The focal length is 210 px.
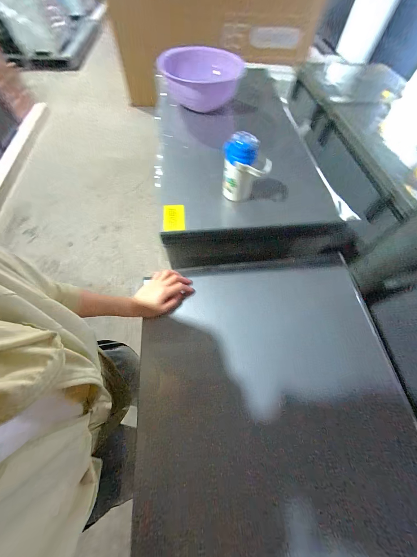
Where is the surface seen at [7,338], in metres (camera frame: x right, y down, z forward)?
(-0.168, 0.050, 0.176)

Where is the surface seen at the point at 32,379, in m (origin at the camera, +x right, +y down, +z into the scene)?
(-0.137, 0.078, 0.165)

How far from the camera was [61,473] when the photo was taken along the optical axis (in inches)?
9.57

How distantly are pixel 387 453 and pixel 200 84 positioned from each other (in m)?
1.232

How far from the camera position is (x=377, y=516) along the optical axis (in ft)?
1.288

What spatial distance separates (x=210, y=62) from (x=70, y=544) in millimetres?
1529

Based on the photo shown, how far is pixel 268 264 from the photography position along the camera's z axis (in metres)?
0.567

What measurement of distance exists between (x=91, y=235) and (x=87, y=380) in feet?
5.609

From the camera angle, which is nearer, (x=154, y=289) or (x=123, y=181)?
(x=154, y=289)

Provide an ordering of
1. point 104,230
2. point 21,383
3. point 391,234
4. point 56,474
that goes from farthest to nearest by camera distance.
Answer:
point 104,230 → point 391,234 → point 56,474 → point 21,383

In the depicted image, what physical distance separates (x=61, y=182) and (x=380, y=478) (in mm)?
2474

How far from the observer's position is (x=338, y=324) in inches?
22.12

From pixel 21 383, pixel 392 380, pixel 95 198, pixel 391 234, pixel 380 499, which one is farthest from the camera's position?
pixel 95 198

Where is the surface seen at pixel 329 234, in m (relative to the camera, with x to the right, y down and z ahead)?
(0.379, -0.139, 0.632)

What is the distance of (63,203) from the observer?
1758 mm

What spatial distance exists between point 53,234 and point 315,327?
6.563 ft

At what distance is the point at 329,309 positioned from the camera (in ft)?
1.853

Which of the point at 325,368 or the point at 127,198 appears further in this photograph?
the point at 127,198

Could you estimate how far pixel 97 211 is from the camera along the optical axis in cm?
183.0

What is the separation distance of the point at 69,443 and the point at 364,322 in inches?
25.24

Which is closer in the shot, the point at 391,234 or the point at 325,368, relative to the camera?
the point at 325,368

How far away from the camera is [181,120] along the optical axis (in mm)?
1007

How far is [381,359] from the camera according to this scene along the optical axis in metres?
0.522
